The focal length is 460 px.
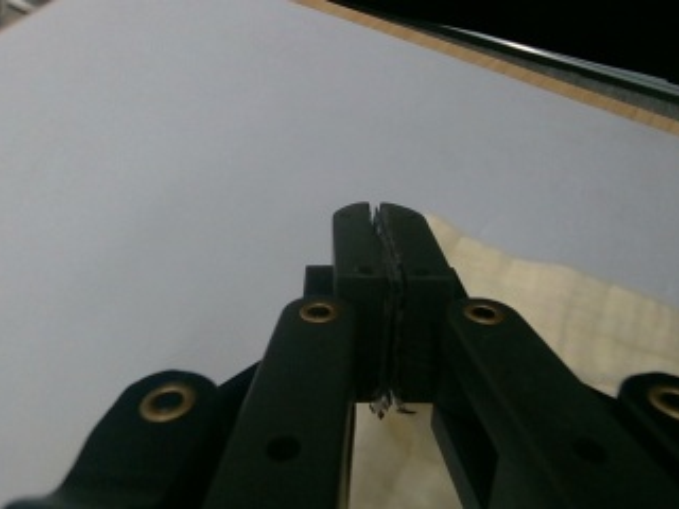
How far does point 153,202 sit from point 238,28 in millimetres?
121

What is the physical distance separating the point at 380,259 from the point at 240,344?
0.082 m

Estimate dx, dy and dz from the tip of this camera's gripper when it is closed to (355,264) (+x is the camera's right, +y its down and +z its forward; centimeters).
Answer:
(-0.3, 0.6, -1.7)

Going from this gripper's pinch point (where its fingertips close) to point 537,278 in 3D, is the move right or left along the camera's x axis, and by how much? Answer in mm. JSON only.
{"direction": "right", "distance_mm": 67}

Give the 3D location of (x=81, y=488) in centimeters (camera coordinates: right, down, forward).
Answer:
(-2.8, 2.5, 4.9)

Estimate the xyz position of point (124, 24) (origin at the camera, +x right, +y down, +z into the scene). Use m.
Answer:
(-0.119, -0.127, 0.254)

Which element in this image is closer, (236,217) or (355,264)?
(355,264)

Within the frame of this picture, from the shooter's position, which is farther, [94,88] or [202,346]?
[94,88]

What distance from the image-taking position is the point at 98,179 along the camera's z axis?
198mm

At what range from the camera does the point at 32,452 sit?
0.141 meters

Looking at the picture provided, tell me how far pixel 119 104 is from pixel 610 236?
22.5cm

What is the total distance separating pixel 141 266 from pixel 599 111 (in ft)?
0.703

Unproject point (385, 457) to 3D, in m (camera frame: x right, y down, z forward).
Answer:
(0.013, 0.059, 0.134)

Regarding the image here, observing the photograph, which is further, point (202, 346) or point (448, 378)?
point (202, 346)

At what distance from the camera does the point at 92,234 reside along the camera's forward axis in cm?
18.3

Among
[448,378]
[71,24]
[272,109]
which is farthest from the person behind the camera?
[71,24]

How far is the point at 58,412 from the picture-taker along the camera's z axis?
0.483 ft

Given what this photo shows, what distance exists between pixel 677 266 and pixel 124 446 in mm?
192

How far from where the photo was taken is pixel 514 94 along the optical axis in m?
0.220

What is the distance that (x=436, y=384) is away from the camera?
88mm

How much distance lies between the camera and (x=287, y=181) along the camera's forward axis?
194mm

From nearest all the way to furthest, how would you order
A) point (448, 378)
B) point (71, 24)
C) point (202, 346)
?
point (448, 378), point (202, 346), point (71, 24)

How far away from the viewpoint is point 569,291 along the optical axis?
0.164 metres

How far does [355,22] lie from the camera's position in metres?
0.254

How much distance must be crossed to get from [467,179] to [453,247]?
0.036 m

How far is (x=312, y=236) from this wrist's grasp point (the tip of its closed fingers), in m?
0.073

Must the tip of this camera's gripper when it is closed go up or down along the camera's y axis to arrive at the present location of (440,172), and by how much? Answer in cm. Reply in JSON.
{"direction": "up", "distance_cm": 3.0}
